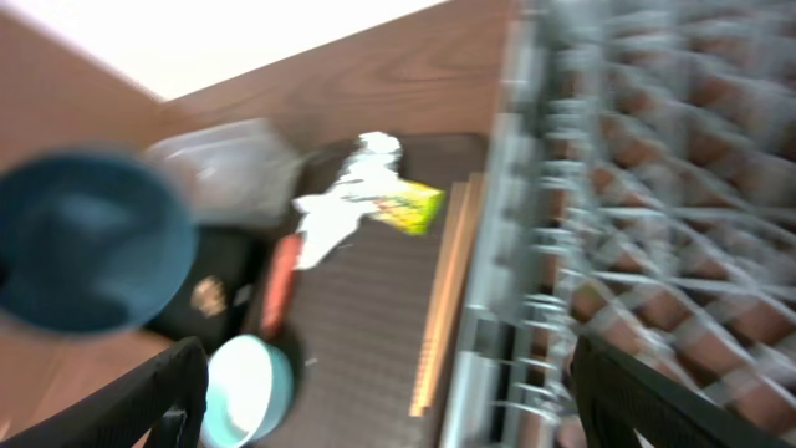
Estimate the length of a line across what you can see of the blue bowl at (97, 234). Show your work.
Physical span: about 18.4 cm
Edges: (97, 154), (97, 332)
Span in pixels = 332 - 154 = 178 px
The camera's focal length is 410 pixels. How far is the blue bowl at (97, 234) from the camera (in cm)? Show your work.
Depth = focal length * physical span / span in pixels = 410 * 18.4 / 178 = 42.4 cm
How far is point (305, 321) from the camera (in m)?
0.497
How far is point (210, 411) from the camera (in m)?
0.486
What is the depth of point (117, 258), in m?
0.434
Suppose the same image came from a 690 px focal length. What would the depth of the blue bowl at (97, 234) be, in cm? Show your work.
Depth = focal length * physical span / span in pixels = 690 * 18.4 / 178 = 71.3 cm
